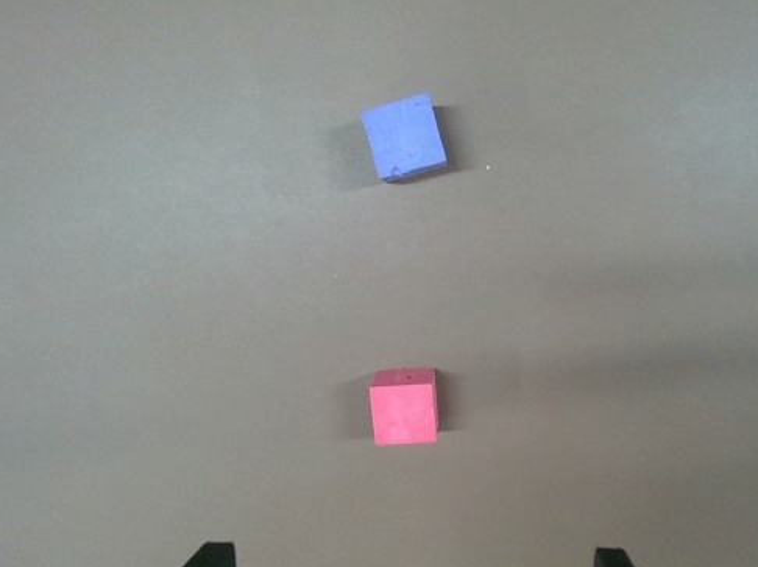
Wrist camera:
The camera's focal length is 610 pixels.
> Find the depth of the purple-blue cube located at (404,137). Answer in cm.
53 centimetres
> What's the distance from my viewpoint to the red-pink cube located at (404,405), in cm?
58 centimetres
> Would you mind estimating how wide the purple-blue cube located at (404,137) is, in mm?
62 millimetres
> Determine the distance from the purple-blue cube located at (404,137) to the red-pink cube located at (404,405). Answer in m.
0.24 metres
